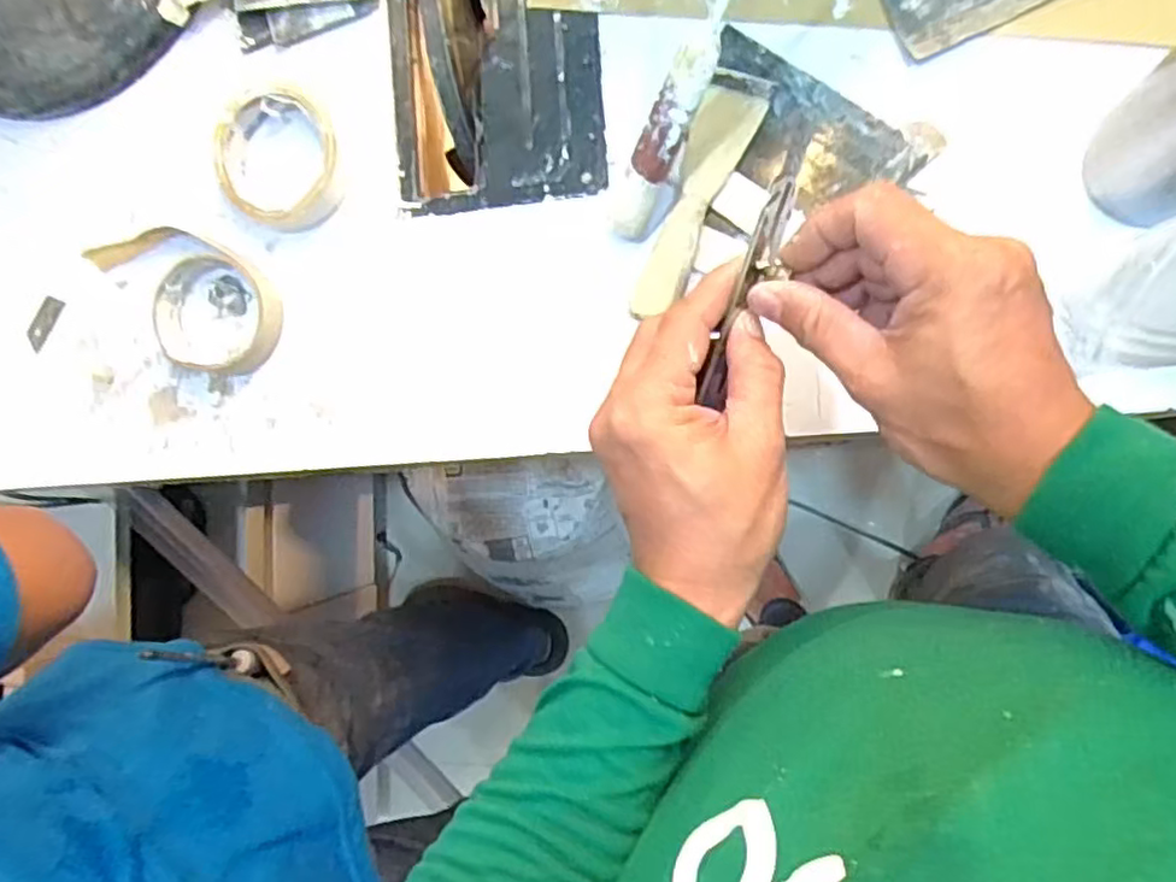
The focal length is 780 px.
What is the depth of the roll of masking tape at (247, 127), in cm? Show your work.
Opposite edges: (277, 83), (277, 230)
Physical size ≈ 10.0 cm
Size in pixels = 230 − 83 = 147 px
Distance = focal length × physical size ÷ size in pixels = 780 × 10.0 ÷ 147 = 53.1 cm
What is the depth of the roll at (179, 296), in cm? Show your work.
Opposite edges: (144, 230), (258, 368)
Physical size ≈ 12.3 cm
Size in pixels = √((258 − 144)² + (368 − 230)²) = 179 px
Distance = focal length × physical size ÷ size in pixels = 780 × 12.3 ÷ 179 = 53.6 cm
